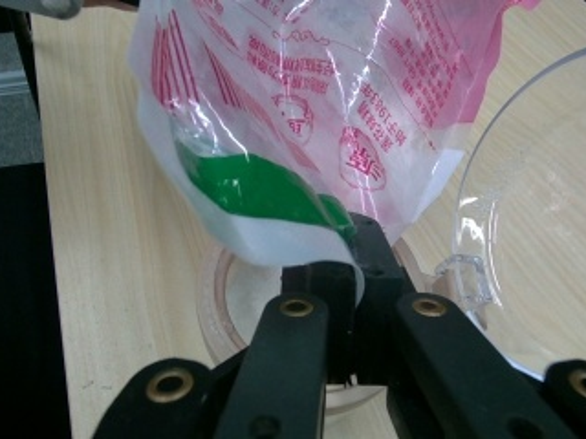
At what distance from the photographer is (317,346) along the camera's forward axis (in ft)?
0.210

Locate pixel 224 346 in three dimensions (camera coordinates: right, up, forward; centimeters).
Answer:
(-2.1, -3.9, 12.2)

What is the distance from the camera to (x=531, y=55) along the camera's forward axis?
0.392m

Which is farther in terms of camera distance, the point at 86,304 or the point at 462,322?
the point at 86,304

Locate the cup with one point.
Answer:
(237, 302)

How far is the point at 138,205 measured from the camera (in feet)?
0.848

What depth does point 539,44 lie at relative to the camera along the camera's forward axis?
405 mm

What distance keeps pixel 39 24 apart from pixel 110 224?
9.06 inches

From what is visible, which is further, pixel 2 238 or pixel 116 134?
pixel 2 238

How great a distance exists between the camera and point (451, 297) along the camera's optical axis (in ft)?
0.428

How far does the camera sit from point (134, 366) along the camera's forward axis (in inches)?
8.03

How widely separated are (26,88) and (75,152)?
3.846ft

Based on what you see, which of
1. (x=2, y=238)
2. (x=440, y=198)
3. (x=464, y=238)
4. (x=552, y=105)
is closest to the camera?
(x=552, y=105)

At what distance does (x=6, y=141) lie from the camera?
3.570ft

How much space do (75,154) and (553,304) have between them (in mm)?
329

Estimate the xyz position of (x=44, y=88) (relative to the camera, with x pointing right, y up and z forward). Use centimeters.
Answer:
(-19.2, 10.1, 31.1)

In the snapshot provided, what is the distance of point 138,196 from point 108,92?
10.8 cm

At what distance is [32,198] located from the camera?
0.364 metres
